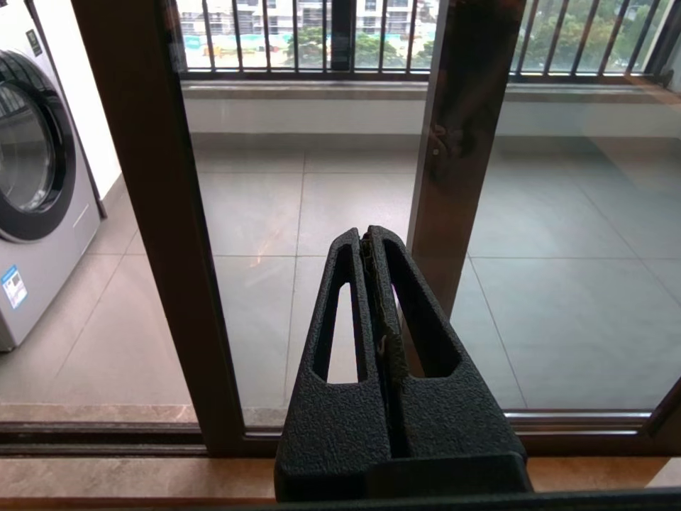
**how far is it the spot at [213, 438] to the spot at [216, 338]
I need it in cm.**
Best guess: 32.0 centimeters.

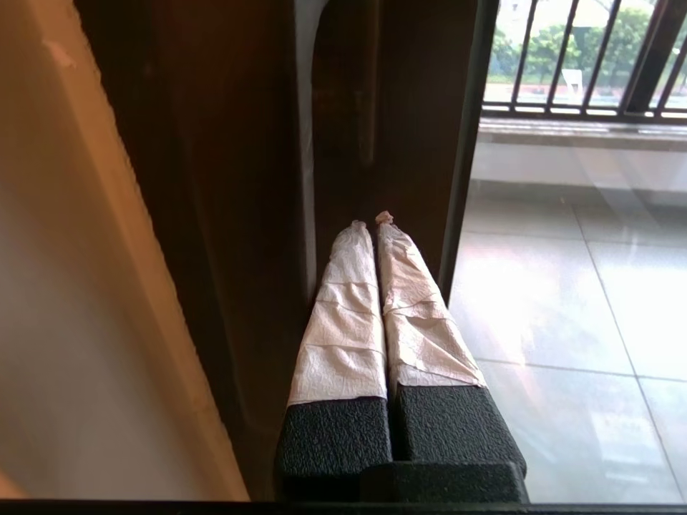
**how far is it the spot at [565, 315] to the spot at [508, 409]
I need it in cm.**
Best guess: 43.8 centimeters.

